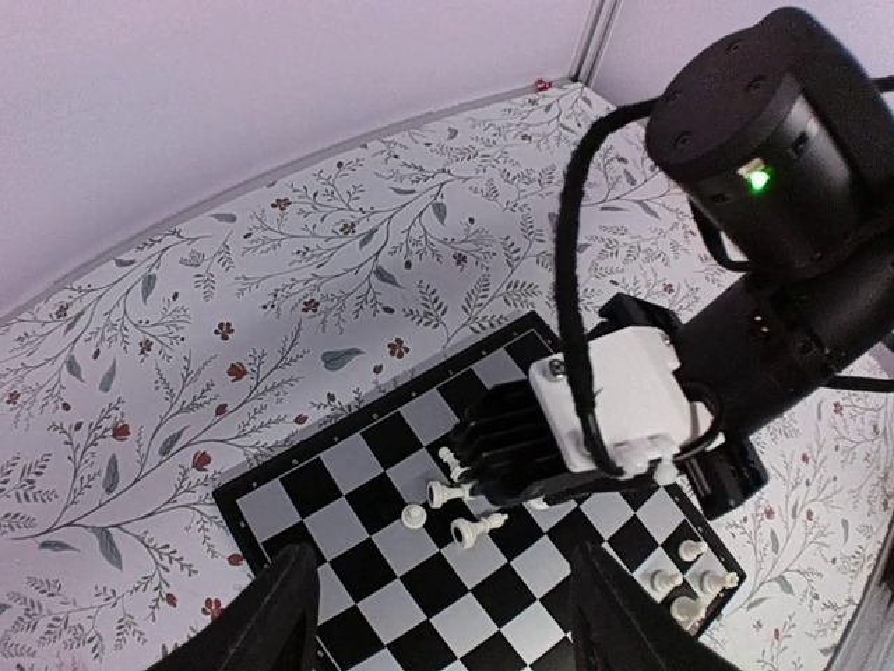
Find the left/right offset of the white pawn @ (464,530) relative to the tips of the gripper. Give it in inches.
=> right 0.5 inches
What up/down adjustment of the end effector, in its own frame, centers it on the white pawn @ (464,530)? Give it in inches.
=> down 5.5 inches
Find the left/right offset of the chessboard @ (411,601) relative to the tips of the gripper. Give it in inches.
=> left 0.8 inches
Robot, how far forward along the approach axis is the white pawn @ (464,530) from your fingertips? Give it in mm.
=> 130 millimetres
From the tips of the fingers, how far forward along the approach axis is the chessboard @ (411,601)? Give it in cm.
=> 10.0 centimetres
